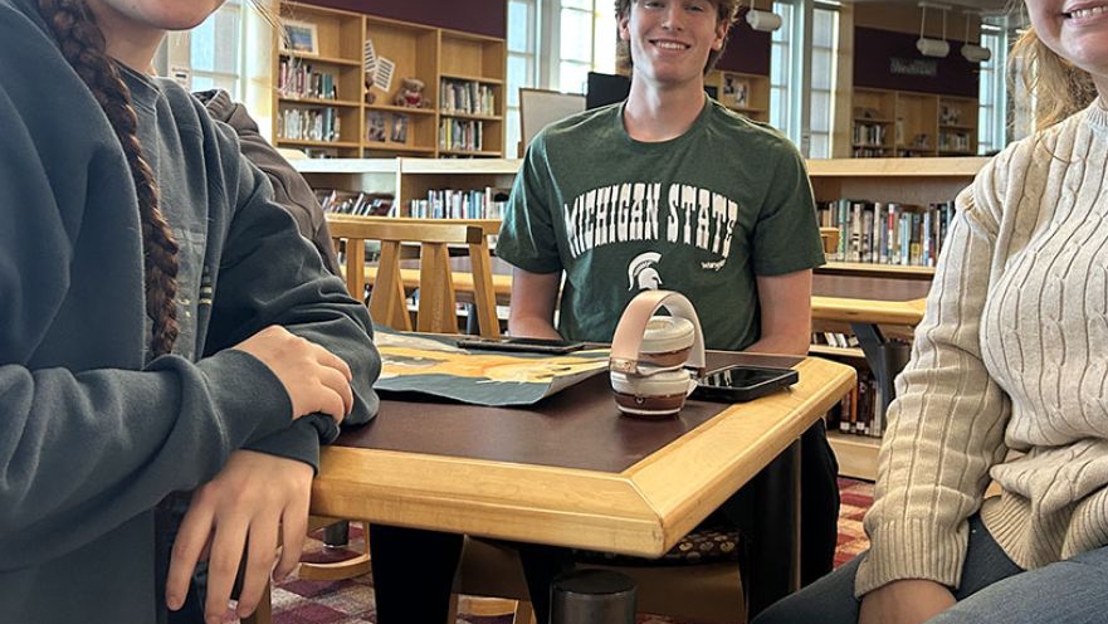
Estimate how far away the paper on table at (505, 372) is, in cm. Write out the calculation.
Opposite edges: (378, 353), (607, 372)
True size ≈ 23.7 cm
Size in pixels = √((607 − 378)² + (372 − 353)²) = 230 px
Focal length ≈ 1210 px
Depth = focal length × true size ÷ size in pixels = 1210 × 23.7 ÷ 230 = 124.7 cm
